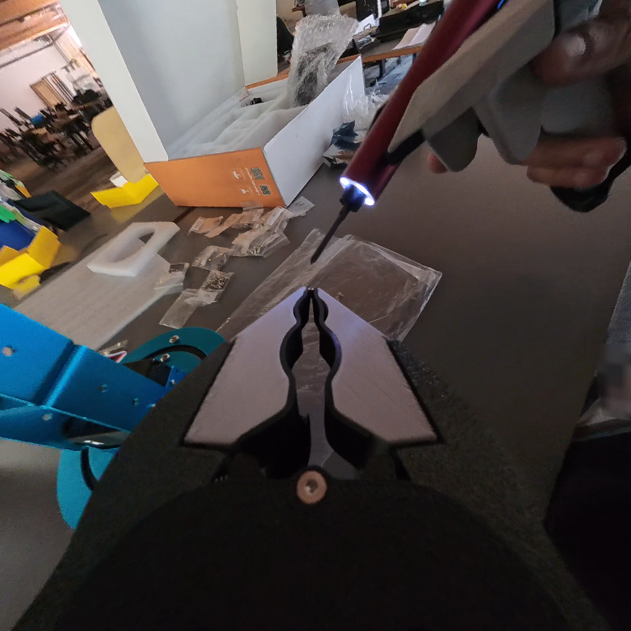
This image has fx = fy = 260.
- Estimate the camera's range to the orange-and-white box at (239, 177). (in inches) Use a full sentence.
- The distance between the lens and the orange-and-white box at (239, 177) is 15.4in.
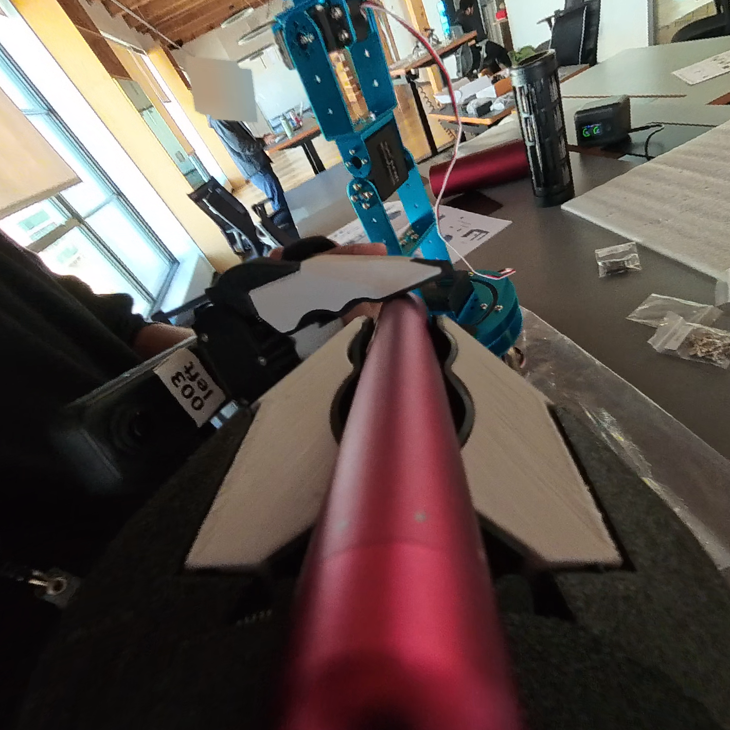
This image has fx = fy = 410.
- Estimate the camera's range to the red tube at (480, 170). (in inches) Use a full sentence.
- The distance between the lens and the red tube at (480, 170) is 27.4in.
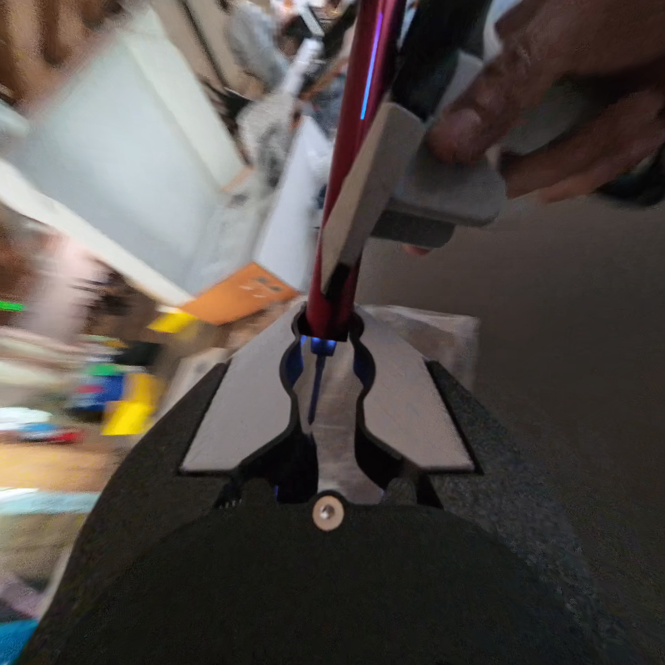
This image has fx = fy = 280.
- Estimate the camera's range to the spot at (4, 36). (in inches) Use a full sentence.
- The distance between the lens and the spot at (4, 36) is 148.9in.
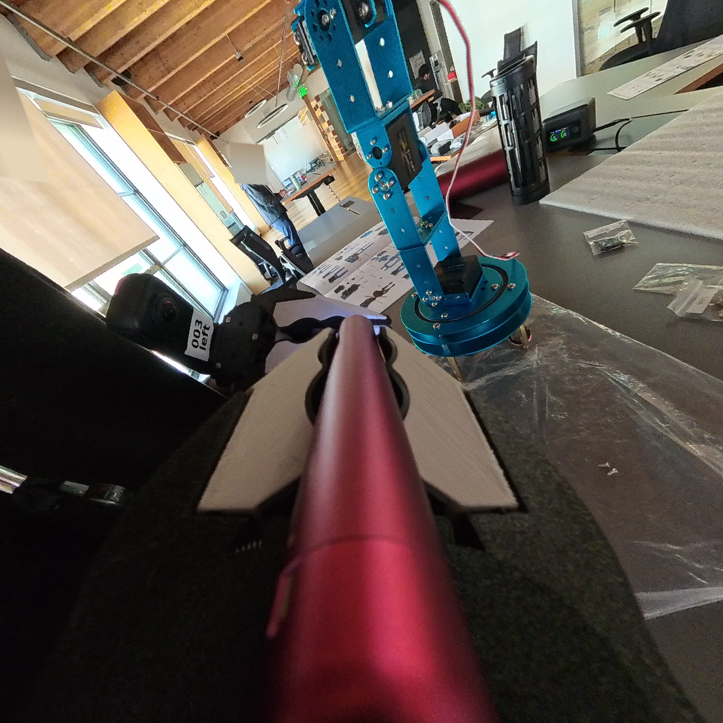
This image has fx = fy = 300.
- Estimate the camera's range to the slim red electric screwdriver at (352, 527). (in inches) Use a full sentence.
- The distance between the lens and the slim red electric screwdriver at (352, 527) is 1.7in.
